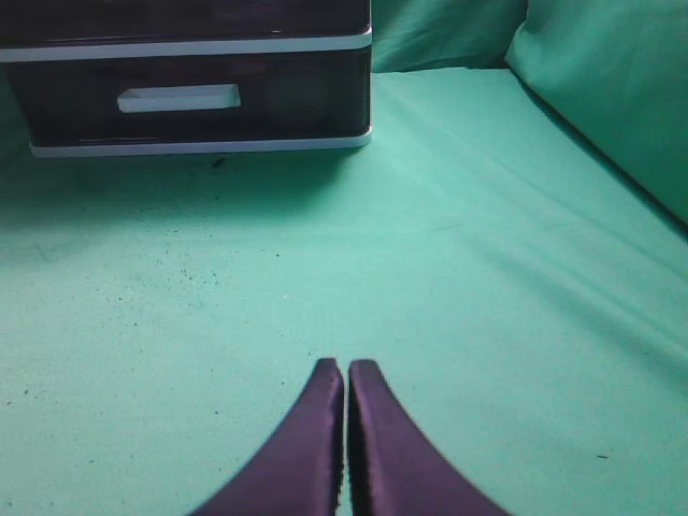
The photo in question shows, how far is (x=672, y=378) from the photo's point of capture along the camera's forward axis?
274mm

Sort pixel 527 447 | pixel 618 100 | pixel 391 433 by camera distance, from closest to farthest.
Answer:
pixel 391 433 → pixel 527 447 → pixel 618 100

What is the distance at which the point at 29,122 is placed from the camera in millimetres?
494

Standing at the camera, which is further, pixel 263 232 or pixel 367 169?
pixel 367 169

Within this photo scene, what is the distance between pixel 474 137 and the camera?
1.665ft

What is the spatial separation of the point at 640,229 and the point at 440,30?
387mm

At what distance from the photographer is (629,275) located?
339mm

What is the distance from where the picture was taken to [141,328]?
31.7 centimetres

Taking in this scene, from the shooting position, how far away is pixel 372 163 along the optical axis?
1.540 feet

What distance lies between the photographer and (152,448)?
0.253 meters

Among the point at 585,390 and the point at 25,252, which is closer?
the point at 585,390

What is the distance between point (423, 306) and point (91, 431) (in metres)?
0.190

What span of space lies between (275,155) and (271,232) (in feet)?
0.402

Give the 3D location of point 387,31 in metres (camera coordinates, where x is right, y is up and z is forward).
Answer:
(0.051, 0.256, 0.656)

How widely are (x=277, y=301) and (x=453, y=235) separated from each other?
137mm

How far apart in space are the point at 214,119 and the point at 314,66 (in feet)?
0.342

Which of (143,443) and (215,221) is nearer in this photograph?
(143,443)

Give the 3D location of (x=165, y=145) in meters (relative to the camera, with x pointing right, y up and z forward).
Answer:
(-0.168, 0.086, 0.491)

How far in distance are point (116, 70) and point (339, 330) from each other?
31.3cm

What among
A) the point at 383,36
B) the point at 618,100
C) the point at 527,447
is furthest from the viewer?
the point at 383,36

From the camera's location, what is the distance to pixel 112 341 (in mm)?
310

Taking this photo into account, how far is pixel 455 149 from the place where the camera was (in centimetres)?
48.7

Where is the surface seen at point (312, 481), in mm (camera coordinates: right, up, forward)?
(-5, -32, 71)
